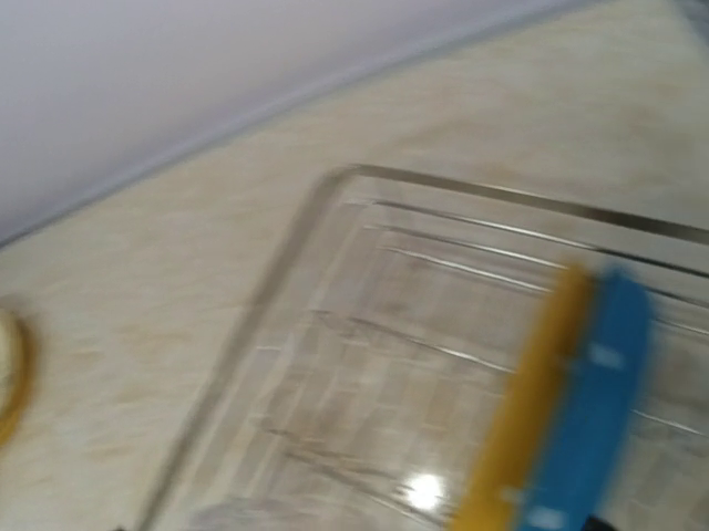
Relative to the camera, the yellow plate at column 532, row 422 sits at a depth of 182 mm.
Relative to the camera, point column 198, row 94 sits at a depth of 609 mm.
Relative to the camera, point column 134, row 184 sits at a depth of 662 mm.
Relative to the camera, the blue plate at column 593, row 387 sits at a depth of 171 mm.
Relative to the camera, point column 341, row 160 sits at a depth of 538 mm.
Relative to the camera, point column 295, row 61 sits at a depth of 588 mm.
